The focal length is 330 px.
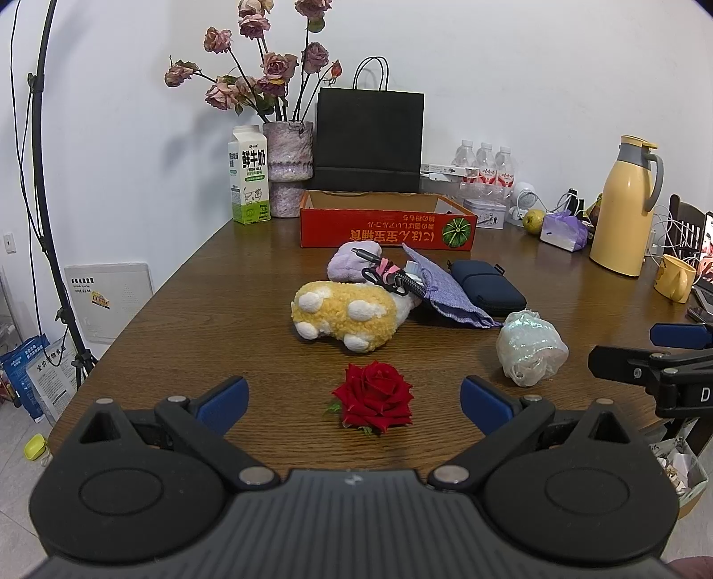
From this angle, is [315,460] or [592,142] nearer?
[315,460]

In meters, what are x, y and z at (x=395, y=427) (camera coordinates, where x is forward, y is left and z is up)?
(0.233, -0.030, -0.097)

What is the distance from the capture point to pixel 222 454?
65 millimetres

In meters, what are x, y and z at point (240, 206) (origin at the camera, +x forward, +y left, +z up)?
(0.719, 0.263, 0.209)

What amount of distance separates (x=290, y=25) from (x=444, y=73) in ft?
1.452

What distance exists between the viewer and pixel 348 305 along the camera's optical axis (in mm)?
293

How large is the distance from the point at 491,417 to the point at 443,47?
0.970 metres

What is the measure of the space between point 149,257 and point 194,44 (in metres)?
0.684

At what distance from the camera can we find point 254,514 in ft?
0.154

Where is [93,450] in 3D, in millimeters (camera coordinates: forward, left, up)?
(53, 61, -36)

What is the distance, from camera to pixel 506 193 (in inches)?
33.68

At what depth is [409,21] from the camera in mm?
670

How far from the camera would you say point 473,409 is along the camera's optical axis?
0.121 meters

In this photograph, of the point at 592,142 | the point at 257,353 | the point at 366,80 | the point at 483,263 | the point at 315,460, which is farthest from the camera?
the point at 592,142

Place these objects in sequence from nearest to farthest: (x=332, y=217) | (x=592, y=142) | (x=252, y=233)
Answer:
(x=332, y=217), (x=252, y=233), (x=592, y=142)

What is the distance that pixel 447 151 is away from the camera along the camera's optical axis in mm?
849

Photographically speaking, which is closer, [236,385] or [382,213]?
[236,385]

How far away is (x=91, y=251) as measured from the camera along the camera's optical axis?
2.940ft

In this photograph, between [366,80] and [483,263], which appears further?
[366,80]

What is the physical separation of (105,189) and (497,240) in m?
1.166

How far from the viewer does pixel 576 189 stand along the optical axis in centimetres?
90.0

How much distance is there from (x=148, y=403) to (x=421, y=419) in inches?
8.90

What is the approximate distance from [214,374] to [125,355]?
114 millimetres
